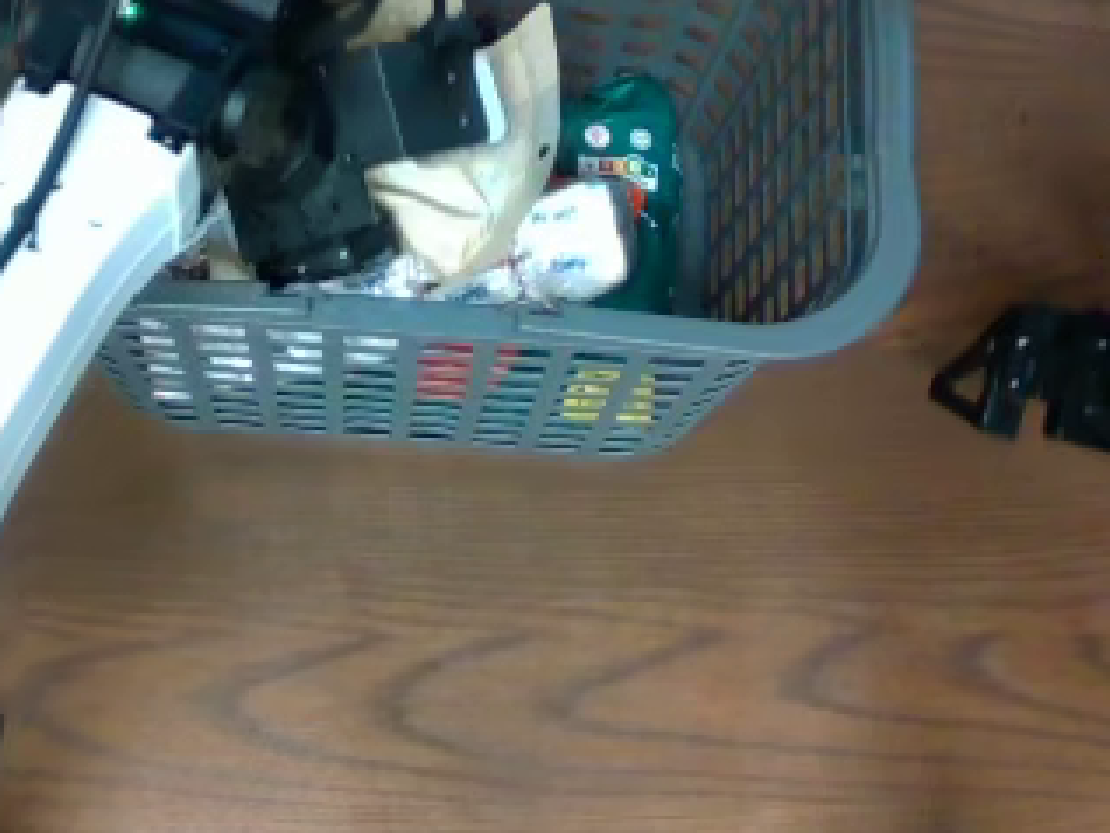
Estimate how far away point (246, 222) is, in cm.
71.5
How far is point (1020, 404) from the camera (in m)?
0.77
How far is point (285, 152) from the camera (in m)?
0.65
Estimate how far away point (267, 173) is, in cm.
65.5
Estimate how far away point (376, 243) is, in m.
0.72
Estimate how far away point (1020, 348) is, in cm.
76.8
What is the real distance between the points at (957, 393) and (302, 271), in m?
0.36
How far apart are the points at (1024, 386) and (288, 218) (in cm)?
36.3
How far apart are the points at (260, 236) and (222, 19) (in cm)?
18.0
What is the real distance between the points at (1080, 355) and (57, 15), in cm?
50.1
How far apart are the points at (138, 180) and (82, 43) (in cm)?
5.6
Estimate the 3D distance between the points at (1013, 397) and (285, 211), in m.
0.36
